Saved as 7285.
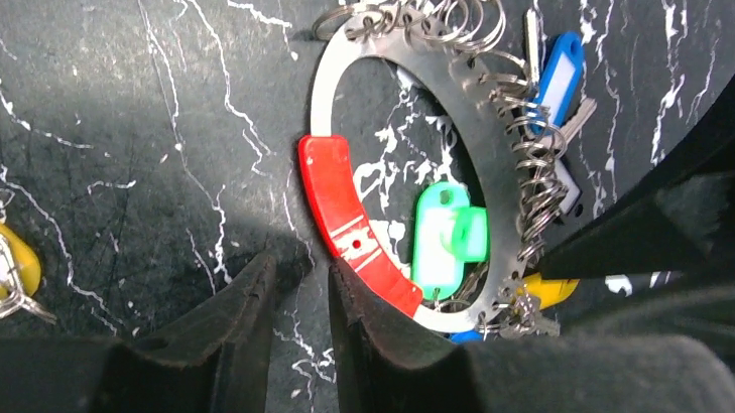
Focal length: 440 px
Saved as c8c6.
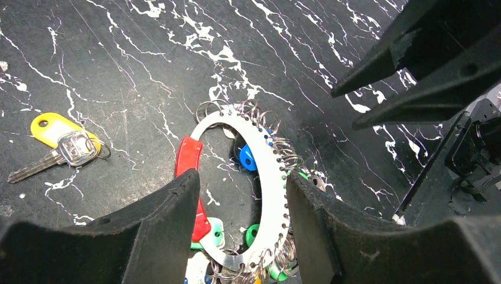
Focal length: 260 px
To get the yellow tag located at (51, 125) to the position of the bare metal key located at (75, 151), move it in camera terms 0.019 m to the right, 0.018 m down and 0.002 m back.
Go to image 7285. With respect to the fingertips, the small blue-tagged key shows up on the right side of the frame.
